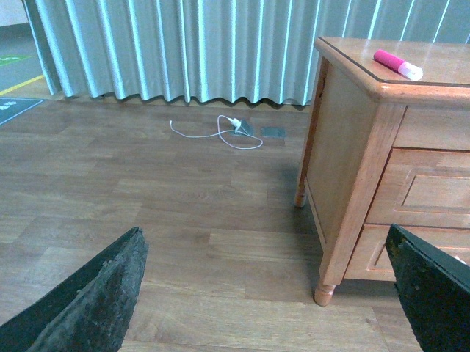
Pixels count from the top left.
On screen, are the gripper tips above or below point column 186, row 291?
Above
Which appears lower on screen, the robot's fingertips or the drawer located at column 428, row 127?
The robot's fingertips
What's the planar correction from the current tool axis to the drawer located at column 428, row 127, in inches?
10.3 inches to the right; 2.9 inches down
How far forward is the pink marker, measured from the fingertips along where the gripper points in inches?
12.4 inches
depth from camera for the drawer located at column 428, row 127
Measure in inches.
16.0 inches
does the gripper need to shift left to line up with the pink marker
No
